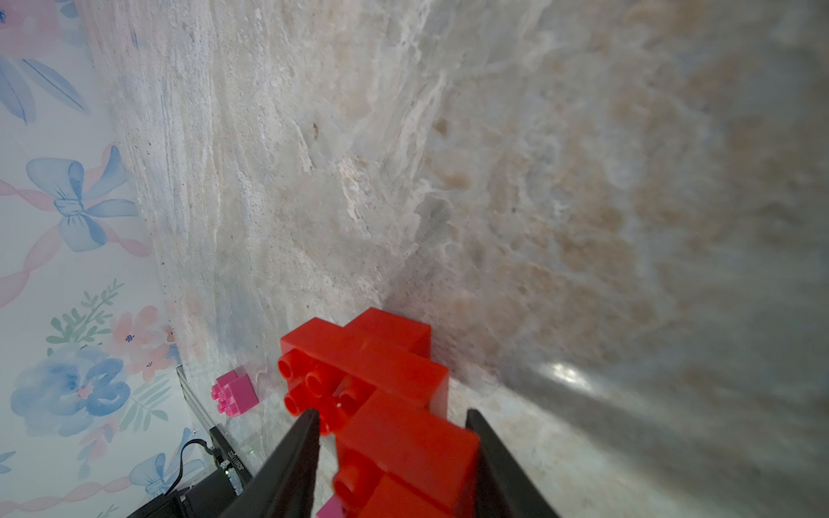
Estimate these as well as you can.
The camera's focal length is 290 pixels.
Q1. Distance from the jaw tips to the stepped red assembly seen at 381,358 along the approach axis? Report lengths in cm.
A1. 1 centimetre

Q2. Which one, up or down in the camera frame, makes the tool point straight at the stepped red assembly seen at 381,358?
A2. Up

